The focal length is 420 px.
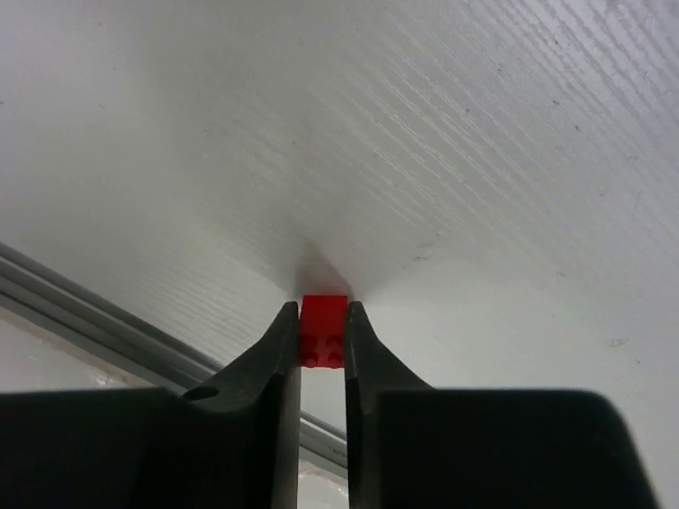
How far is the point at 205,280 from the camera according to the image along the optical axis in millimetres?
153

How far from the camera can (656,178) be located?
12.1 centimetres

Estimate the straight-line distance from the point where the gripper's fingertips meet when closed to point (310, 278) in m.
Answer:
0.013

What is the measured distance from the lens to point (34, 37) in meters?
0.110

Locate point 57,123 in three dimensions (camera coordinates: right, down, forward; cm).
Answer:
(-8.4, -4.0, 12.2)

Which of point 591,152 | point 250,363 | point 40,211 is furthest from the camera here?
point 40,211

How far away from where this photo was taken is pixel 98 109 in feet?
0.392

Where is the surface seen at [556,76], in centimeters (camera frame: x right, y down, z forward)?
(5.6, -4.7, 10.8)

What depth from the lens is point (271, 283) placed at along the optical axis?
152 mm

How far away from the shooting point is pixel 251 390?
73 mm

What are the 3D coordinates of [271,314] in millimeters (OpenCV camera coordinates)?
(-27, 22, 161)

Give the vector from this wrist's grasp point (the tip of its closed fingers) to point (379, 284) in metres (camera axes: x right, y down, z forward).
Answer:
(0.019, -0.010, 0.000)

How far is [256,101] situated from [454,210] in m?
0.067

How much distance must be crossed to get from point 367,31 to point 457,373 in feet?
0.434

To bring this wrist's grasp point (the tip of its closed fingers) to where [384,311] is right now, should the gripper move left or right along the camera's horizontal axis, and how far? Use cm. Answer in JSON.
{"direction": "right", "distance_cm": 2.1}

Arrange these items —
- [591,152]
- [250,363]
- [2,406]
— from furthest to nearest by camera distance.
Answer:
[591,152], [250,363], [2,406]

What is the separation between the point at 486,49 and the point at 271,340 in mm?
91

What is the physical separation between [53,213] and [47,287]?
0.037 m

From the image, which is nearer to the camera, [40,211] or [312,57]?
[312,57]

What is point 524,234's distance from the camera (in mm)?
135

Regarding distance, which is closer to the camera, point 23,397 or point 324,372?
point 23,397

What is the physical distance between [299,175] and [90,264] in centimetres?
8.7

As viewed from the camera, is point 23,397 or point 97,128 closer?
point 23,397

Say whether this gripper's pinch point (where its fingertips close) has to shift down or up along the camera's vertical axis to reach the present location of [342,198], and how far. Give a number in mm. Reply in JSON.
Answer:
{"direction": "up", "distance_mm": 38}

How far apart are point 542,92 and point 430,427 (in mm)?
108

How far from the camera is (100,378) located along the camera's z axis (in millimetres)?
187

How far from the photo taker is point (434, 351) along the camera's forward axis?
0.167 m
